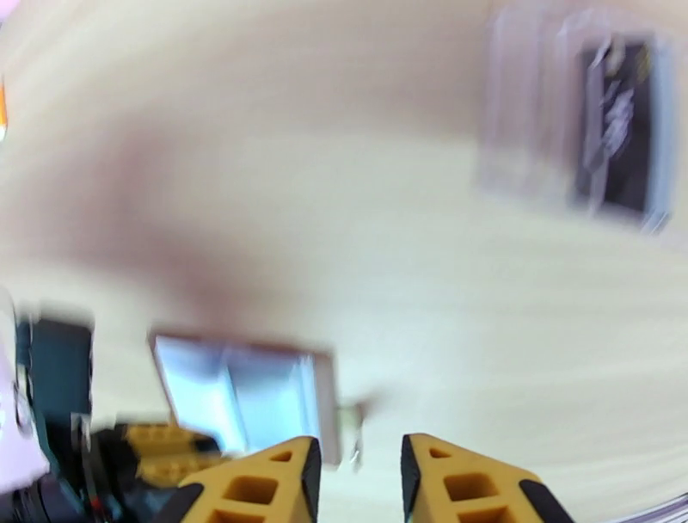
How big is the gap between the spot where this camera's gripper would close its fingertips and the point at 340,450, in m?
0.182

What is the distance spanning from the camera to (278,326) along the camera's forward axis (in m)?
0.231

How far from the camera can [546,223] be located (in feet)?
0.601

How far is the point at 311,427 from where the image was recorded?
0.778 ft

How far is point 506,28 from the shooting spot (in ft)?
0.516

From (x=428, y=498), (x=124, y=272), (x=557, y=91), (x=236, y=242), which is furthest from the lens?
(x=124, y=272)

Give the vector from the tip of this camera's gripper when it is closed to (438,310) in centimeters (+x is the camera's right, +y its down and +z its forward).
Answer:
(4.6, -2.5, 11.9)

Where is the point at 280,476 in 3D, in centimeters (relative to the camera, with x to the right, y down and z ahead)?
(-1.6, 4.5, 6.8)

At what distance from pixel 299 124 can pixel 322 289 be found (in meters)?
0.099

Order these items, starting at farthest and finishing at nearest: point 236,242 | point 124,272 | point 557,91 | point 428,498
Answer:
point 124,272, point 236,242, point 557,91, point 428,498

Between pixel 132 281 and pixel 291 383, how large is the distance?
154 mm

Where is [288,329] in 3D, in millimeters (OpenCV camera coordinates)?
(-43, 38, 230)

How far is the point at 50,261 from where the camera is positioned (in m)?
0.272

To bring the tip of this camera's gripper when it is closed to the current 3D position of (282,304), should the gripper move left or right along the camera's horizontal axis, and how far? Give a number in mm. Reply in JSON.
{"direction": "left", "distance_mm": 48}

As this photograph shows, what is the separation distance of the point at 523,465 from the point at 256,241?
0.257m

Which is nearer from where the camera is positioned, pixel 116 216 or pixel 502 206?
pixel 502 206

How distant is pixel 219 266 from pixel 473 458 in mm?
200

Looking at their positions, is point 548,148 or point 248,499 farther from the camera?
point 548,148

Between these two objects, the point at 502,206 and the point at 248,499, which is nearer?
the point at 248,499

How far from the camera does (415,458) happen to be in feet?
0.247

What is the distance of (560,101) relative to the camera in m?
0.163

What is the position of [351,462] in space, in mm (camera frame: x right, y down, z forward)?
(-3, 148, 252)

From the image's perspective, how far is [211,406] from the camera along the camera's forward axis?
0.248 meters

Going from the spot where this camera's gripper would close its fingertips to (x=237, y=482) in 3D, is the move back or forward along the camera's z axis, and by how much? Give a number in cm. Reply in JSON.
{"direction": "back", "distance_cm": 2.2}

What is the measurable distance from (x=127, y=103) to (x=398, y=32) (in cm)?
20.4

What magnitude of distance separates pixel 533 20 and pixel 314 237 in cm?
19.2

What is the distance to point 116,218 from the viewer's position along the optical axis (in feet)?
0.778
